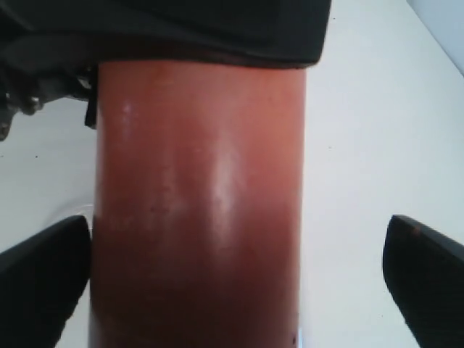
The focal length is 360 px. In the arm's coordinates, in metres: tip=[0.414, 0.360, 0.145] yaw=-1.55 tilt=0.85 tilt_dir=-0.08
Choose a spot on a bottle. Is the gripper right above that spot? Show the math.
Bottle: at (200, 203)
Going straight down, the gripper lands at: (236, 260)
Offset right in the picture ≈ -0.015 m
Offset up in the picture ≈ 0.003 m
Picture right, in the arm's axes = (cos(yaw), sin(yaw)) = (cos(-1.55), sin(-1.55)) = (0.021, -1.000)
Picture up, in the arm's axes = (-sin(yaw), cos(yaw)) = (1.000, 0.021)
Move = offset right × picture right + offset up × picture up = -0.015 × (0.021, -1.000) + 0.003 × (1.000, 0.021) = (0.003, 0.015) m
Goal = tip + move = (0.414, 0.360) + (0.003, 0.015) = (0.417, 0.375) m
Length of the move = √(0.003² + 0.015²) = 0.015 m
Lined up (within 0.02 m)? 0.015 < 0.02, so yes
